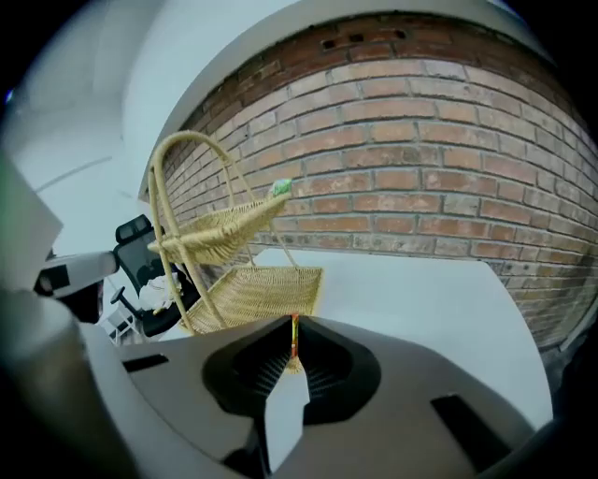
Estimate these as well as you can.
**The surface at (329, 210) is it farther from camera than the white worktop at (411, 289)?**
Yes

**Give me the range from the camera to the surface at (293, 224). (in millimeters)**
Around 493 mm.

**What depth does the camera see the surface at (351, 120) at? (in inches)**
It's 10.6 in away.

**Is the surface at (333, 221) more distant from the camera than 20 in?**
No

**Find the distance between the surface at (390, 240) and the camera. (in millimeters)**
It's roughly 366 mm from the lens.

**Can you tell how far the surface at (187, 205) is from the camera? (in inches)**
About 31.2 in from the camera.

